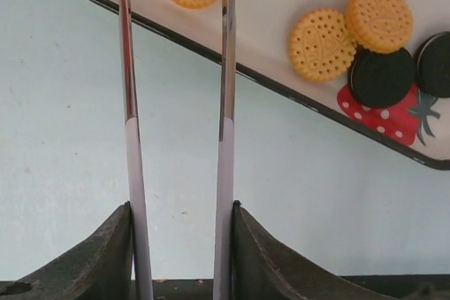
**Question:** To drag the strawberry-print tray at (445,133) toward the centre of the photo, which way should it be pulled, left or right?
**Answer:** Left

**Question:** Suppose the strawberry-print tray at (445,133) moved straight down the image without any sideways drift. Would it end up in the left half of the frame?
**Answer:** No

